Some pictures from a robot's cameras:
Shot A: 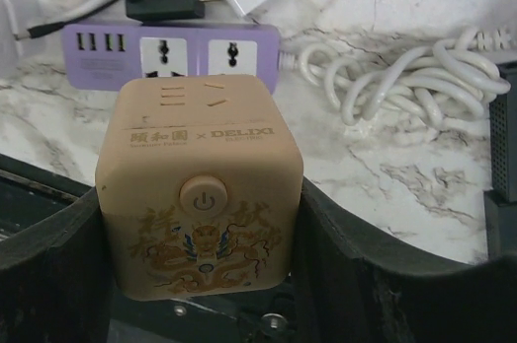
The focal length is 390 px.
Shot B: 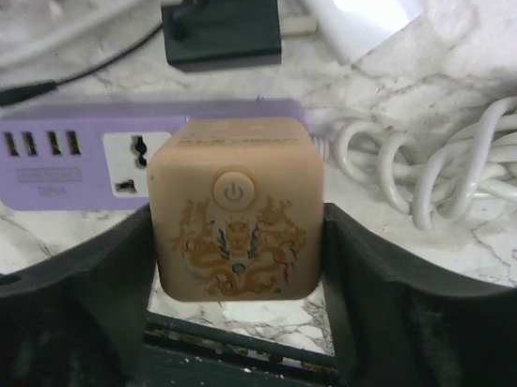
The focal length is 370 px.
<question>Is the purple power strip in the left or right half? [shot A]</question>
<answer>Left.</answer>
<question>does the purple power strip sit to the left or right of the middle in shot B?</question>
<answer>Left.</answer>
